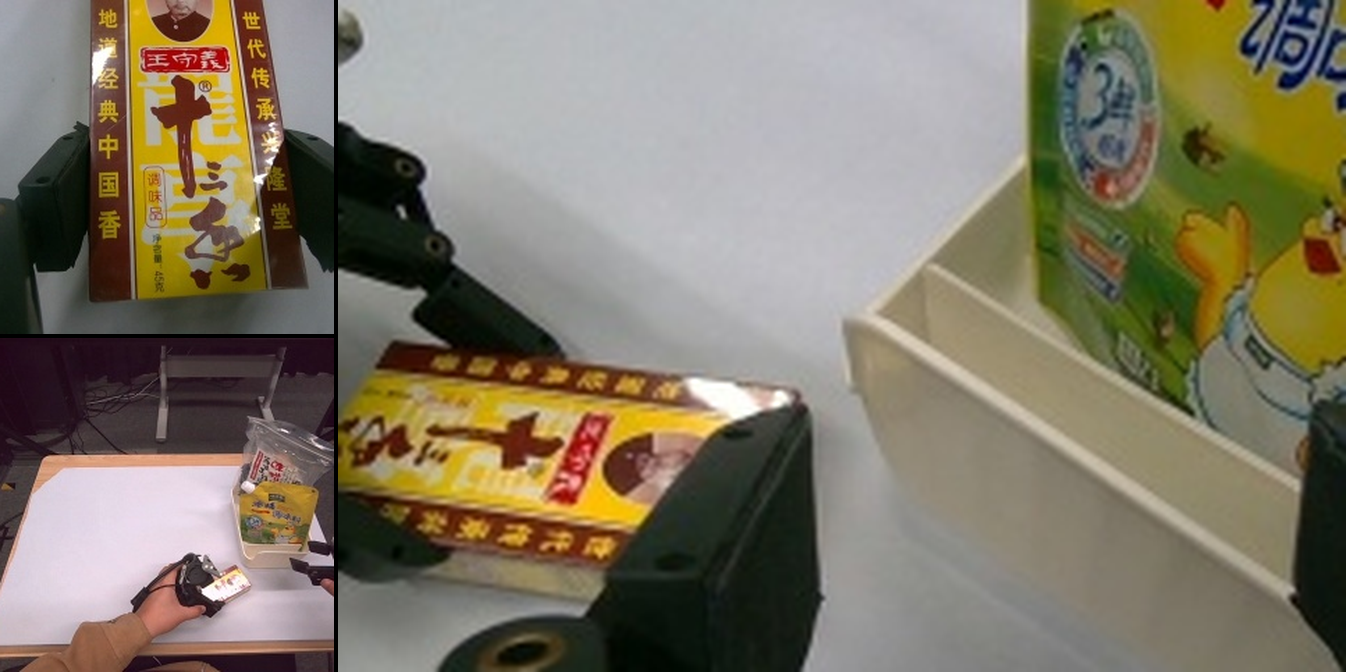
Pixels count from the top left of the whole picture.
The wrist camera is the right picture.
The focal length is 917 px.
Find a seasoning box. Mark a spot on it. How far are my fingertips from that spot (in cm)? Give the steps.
Where the fingertips would meet: at (1051, 457), depth: about 11.2 cm
Seasoning box: at (541, 451), depth: about 23.5 cm
Forward = object depth - fingertip depth = 23.5 - 11.2 = 12.3 cm
Right of the fingertips: about -12.2 cm
Down from the fingertips: about 0.6 cm
Total distance = sqrt(forward^2 + right^2 + down^2) = sqrt(12.3^2 + (-12.2)^2 + 0.6^2) = 17.3 cm
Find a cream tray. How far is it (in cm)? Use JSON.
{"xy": [1078, 531], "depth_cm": 17.9}
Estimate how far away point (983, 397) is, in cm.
16.2
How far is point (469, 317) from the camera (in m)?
0.248
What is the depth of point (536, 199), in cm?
31.7
